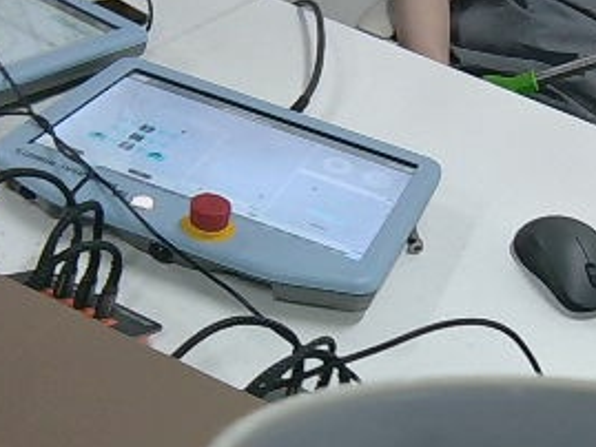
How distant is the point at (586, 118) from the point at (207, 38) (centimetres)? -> around 57.8 centimetres
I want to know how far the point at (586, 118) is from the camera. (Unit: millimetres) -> around 1381 millimetres
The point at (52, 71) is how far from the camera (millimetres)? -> around 882 millimetres
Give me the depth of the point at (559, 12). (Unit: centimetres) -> around 142.1 centimetres
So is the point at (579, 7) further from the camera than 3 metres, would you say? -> no
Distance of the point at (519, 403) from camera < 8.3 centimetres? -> no
